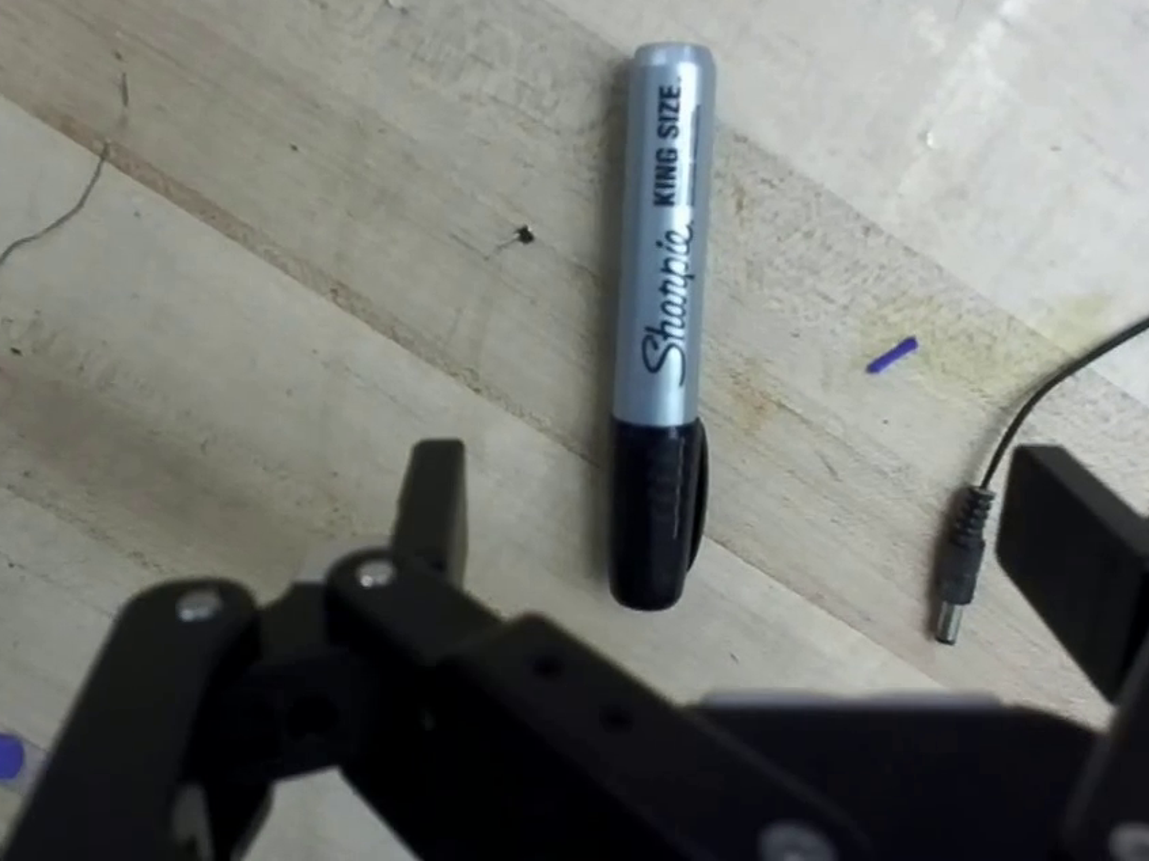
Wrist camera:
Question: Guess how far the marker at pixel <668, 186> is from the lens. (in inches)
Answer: About 9.1 in

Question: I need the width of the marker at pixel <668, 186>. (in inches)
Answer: About 0.8 in

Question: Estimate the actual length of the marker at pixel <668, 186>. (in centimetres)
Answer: About 13.8 cm

